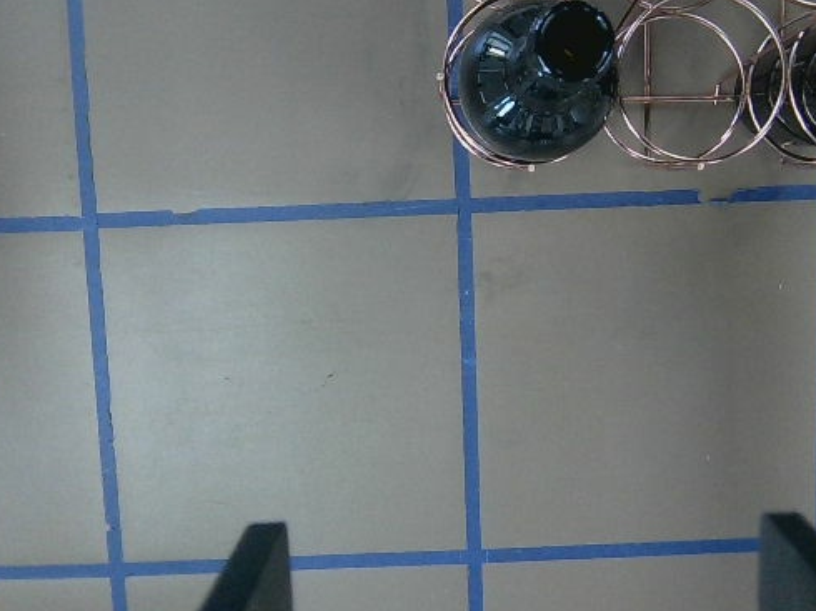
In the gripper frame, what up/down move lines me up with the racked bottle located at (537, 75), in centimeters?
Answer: 10.7 cm up
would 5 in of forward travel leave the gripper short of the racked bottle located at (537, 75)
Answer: nope
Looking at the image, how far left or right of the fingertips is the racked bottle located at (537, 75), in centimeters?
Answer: 1.2 cm to the right
